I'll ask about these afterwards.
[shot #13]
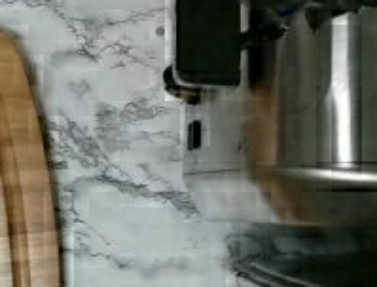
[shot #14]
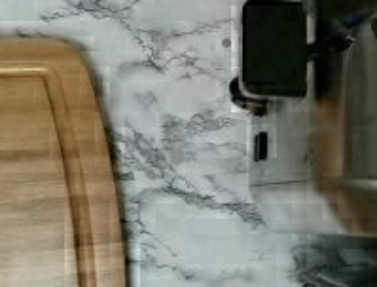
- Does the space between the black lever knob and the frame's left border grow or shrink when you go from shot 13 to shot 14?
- Grow.
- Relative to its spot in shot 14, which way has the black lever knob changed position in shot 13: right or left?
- Left.
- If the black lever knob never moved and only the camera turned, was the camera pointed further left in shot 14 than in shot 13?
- Yes.
